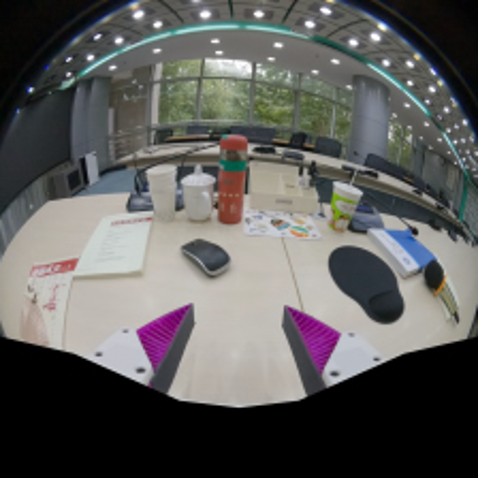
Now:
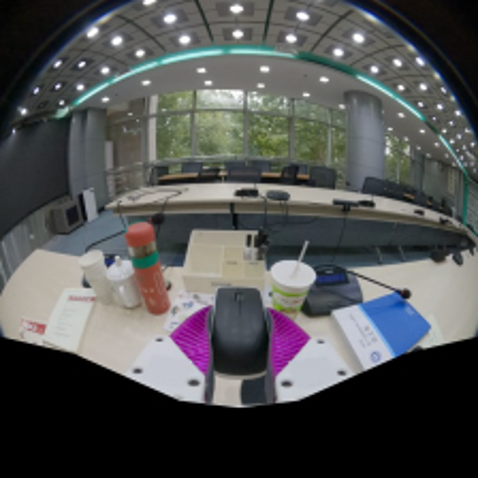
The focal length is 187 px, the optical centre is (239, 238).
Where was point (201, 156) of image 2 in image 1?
[206, 120]
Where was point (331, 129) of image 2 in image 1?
[336, 105]
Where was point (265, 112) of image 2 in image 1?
[269, 83]
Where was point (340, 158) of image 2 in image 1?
[340, 135]
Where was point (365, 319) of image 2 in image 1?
[391, 238]
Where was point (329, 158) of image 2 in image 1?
[332, 133]
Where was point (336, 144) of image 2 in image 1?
[337, 120]
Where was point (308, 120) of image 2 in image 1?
[313, 95]
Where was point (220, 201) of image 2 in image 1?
hidden
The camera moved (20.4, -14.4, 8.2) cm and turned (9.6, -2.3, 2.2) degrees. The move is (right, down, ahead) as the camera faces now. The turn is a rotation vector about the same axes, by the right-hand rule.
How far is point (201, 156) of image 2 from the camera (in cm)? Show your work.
Match in image 1: (206, 120)
Lens distortion: too large to triangulate
Depth by eye ≈ 475.4 cm
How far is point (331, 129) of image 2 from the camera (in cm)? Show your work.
Match in image 1: (336, 105)
Lens distortion: too large to triangulate
Depth by eye ≈ 449.5 cm
